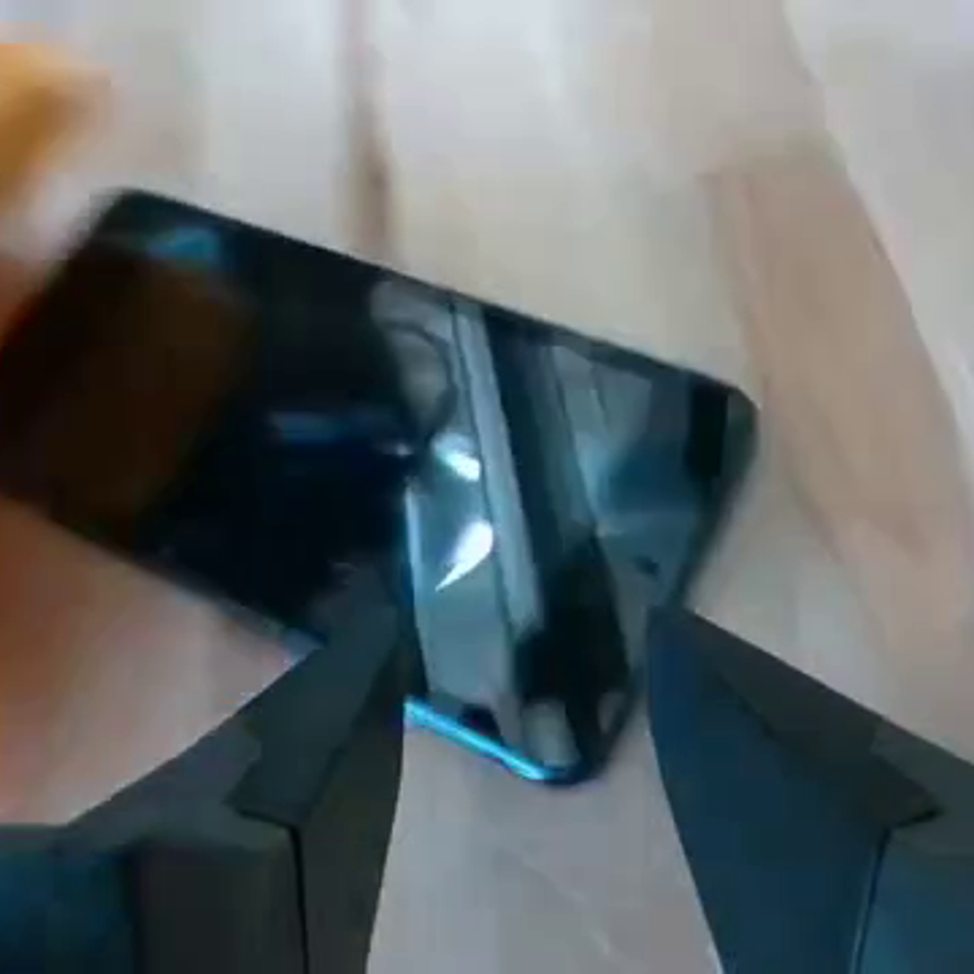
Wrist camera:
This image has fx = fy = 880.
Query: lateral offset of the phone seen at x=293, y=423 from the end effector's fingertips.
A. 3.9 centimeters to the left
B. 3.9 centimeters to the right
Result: A
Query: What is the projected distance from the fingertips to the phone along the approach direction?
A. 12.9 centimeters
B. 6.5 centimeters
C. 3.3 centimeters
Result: B
